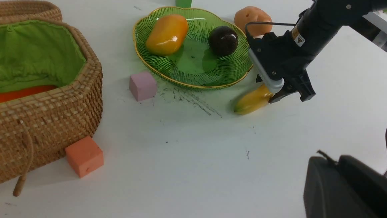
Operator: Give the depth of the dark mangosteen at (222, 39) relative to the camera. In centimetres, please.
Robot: About 60.5 centimetres.
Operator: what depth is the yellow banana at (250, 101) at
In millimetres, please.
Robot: Approximately 542 millimetres.
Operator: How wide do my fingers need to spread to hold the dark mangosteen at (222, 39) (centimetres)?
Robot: Somewhere near 6.1 centimetres.
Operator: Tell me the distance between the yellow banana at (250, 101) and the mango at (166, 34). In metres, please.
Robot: Straight line: 0.205 metres.
